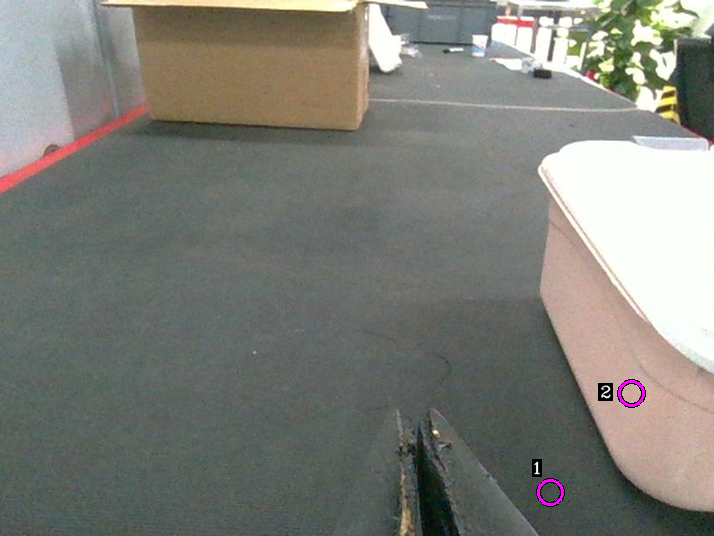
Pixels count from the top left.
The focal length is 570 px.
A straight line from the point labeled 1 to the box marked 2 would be 3.3 inches long.
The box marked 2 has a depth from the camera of 13.1 inches.
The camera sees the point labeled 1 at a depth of 14.0 inches.
